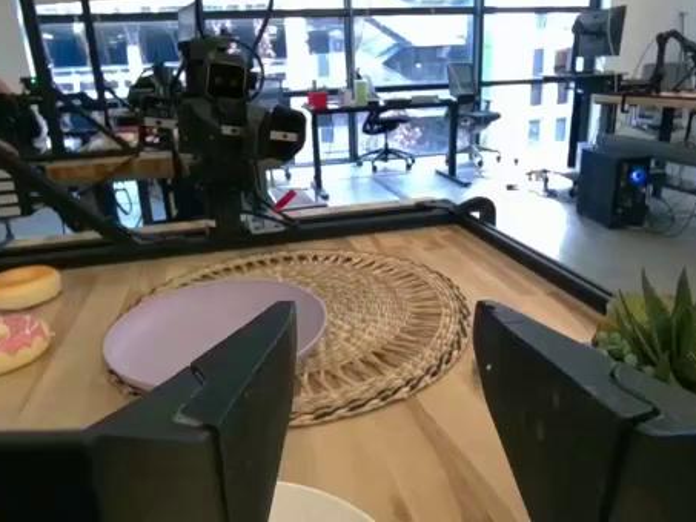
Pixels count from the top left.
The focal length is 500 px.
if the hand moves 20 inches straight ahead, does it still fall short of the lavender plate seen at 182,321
no
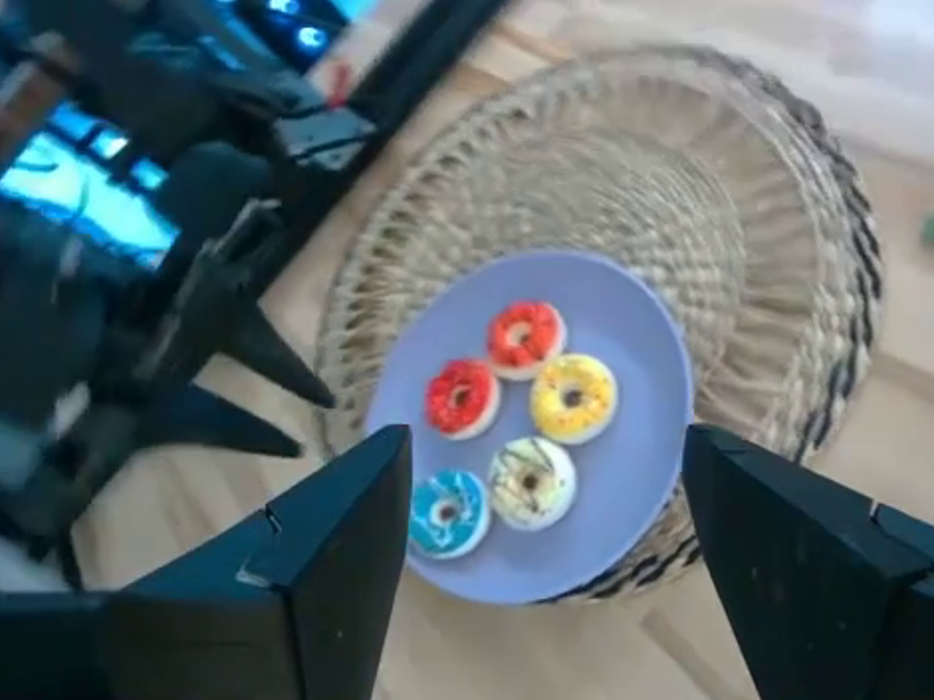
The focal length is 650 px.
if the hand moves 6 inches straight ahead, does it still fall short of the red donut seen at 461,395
yes
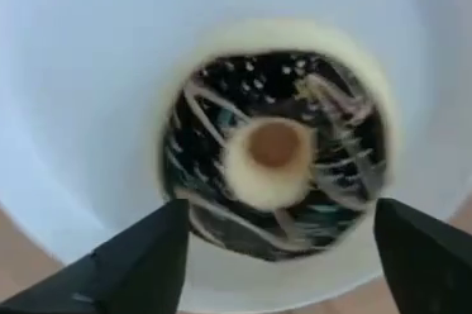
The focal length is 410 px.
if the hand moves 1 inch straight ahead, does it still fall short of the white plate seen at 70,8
yes
